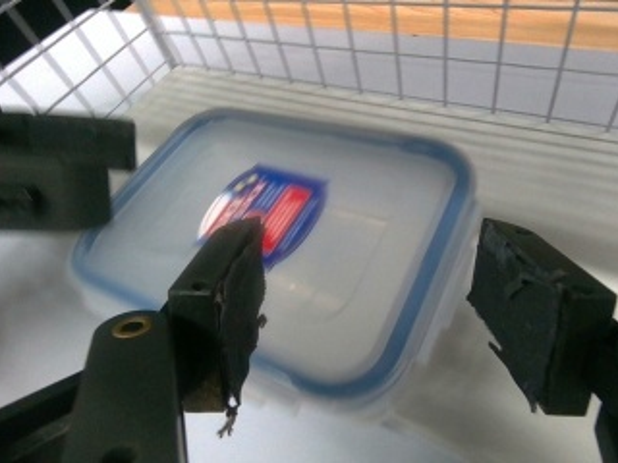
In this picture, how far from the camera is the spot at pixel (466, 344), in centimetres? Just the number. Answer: 14.7
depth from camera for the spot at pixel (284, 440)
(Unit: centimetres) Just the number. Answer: 15.6
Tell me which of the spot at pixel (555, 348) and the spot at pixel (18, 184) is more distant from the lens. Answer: spot at pixel (18, 184)
